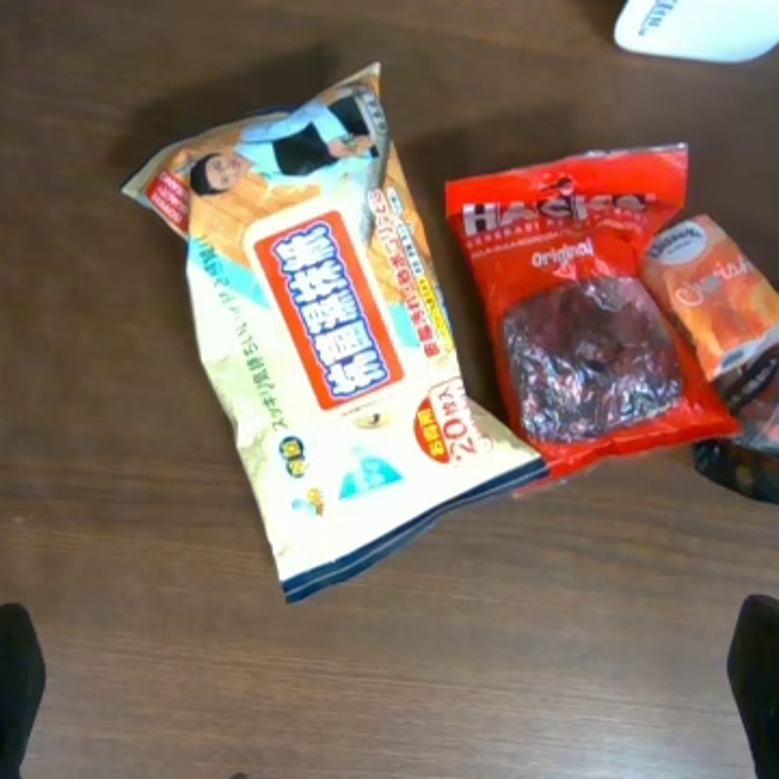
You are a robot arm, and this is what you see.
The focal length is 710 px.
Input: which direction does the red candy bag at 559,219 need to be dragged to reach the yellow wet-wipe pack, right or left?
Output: Left.
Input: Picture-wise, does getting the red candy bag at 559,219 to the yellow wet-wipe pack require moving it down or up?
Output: Down.
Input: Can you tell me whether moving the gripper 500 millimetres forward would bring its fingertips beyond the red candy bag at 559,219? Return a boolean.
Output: True
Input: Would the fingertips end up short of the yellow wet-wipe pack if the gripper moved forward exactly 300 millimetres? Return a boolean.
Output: False
